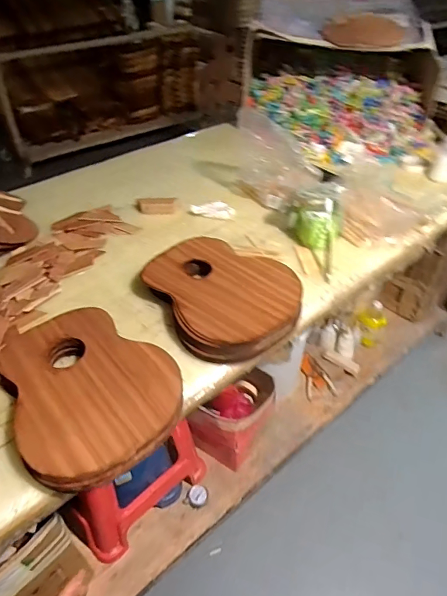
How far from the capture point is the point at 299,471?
136.1 centimetres

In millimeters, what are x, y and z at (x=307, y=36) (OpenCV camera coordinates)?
(269, -838, 1347)

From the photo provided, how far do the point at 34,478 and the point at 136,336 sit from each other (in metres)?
0.289

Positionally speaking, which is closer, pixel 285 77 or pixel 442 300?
pixel 285 77

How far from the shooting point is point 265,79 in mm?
1477

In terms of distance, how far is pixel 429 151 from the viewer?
1.319 meters

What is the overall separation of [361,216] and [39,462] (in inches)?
34.21

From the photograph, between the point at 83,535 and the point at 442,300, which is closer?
the point at 83,535

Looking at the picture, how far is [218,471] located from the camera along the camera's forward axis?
4.240 feet

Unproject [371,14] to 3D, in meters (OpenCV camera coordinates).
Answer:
(0.485, -0.929, 1.379)

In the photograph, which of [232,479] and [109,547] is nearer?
[109,547]

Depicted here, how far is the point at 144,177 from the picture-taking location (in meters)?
1.322

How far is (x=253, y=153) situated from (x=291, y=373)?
0.785 meters

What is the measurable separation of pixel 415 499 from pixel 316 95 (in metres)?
1.343

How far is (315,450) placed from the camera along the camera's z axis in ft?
4.533

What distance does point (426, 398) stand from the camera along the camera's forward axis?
1578 millimetres

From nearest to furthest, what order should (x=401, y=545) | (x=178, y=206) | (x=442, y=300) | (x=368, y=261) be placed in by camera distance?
(x=368, y=261)
(x=178, y=206)
(x=401, y=545)
(x=442, y=300)

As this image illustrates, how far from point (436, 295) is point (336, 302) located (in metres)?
1.066

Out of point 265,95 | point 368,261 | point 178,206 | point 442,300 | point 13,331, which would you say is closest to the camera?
point 13,331

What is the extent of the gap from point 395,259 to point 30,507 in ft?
2.828

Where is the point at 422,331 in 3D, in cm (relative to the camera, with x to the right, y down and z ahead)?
(80.6, 13.7, 170.5)

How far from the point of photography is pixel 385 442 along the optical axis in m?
1.387

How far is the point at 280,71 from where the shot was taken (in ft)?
4.879
